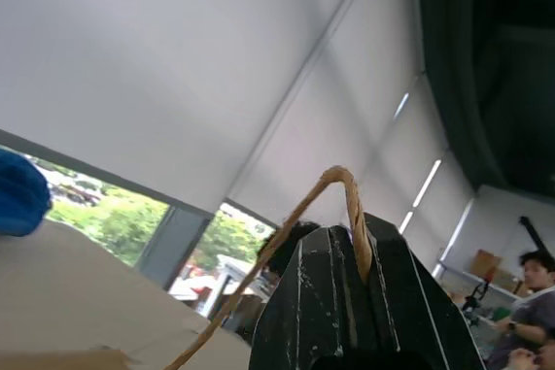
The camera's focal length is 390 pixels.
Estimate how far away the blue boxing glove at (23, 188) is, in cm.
55.0
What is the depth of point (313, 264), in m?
0.071
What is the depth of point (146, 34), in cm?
87.9
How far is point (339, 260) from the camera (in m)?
0.072
